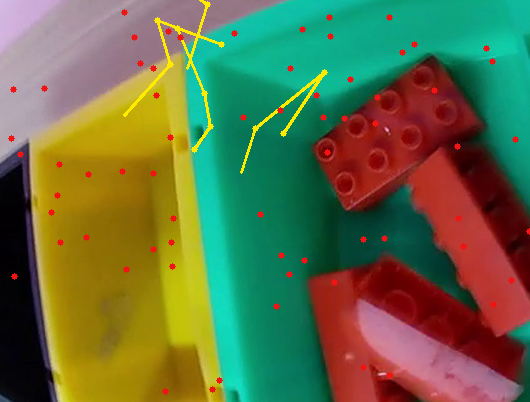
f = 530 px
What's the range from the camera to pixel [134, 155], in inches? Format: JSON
{"result_in": 11.5}

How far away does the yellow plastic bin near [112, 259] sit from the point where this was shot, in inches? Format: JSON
{"result_in": 10.9}

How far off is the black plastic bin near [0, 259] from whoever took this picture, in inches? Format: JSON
{"result_in": 13.2}

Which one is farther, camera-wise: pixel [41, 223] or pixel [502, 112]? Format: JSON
{"result": "pixel [41, 223]"}

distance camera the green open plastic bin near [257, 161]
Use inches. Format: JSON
{"result_in": 7.5}

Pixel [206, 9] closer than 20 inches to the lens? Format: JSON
{"result": true}

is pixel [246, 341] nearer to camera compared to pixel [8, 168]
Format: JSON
{"result": true}

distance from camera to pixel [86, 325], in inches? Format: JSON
{"result_in": 10.1}

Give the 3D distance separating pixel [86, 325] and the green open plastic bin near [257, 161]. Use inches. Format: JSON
{"result_in": 5.3}

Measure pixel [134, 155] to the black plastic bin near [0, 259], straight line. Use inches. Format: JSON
{"result_in": 5.4}

